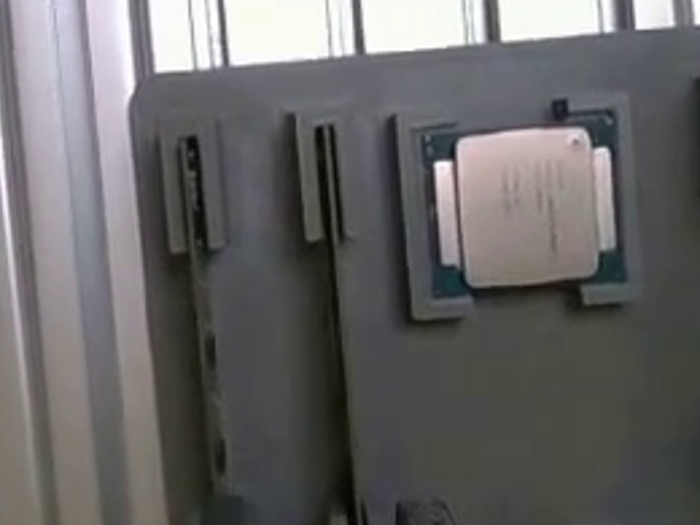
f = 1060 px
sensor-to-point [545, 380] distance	31.5 cm.
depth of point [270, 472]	30.8 cm.
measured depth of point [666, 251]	31.7 cm.
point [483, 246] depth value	29.7 cm.
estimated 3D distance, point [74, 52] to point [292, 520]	15.1 cm.
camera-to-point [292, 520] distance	30.9 cm.
